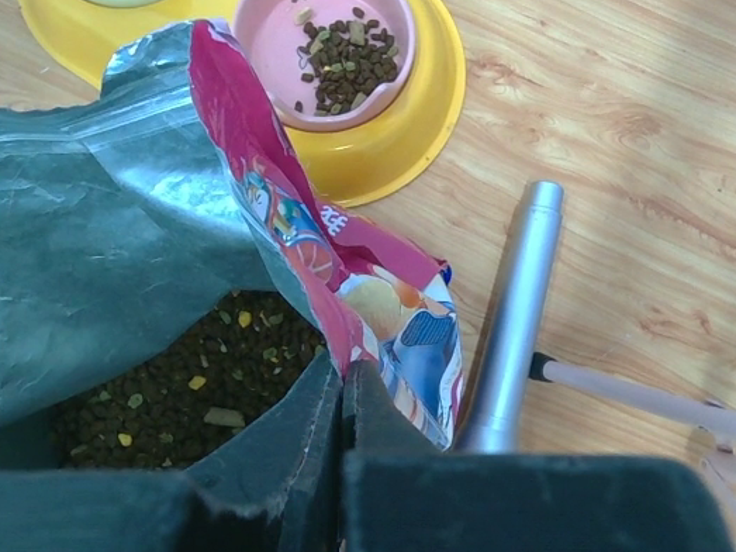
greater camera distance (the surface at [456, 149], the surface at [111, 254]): surface at [456, 149]
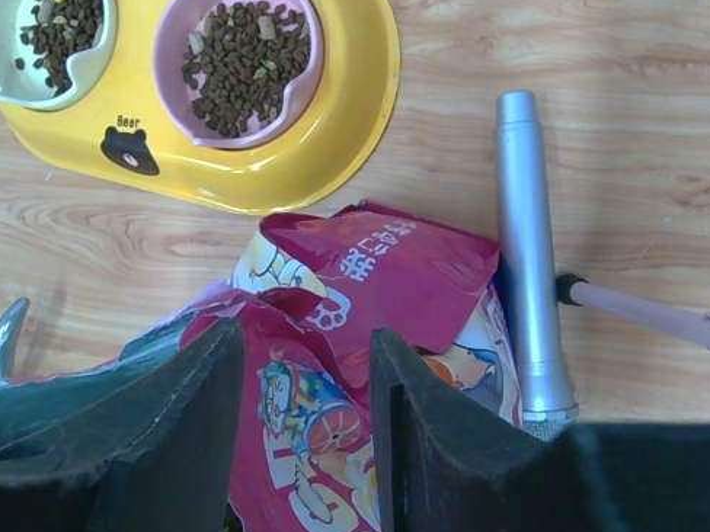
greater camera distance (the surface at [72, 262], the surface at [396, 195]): surface at [72, 262]
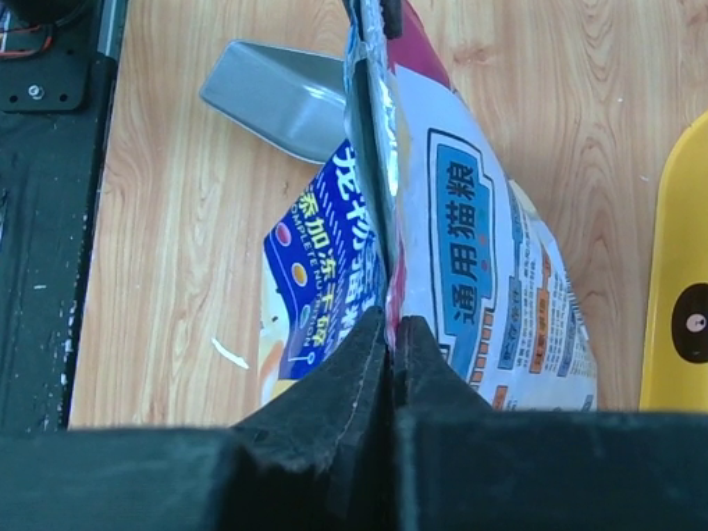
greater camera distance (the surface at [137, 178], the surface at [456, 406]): surface at [137, 178]
